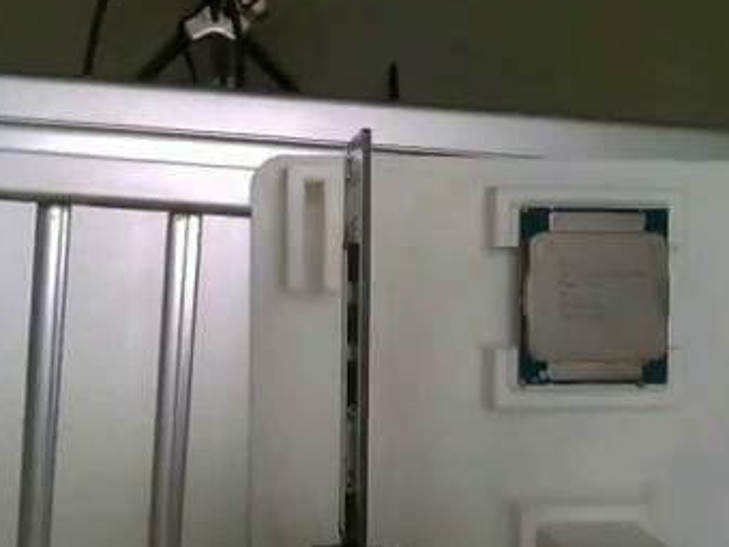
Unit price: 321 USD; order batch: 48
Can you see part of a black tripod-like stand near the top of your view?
Yes, the legs of a dark stand are visible near the top left.

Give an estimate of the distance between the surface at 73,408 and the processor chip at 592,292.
15.7 centimeters

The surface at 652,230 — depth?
25.1 centimeters

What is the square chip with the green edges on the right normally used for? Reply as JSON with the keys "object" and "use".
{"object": "computer processor", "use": "carrying out a computer's instructions and calculations"}

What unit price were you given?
321 USD

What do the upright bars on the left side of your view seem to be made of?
Shiny silver metal

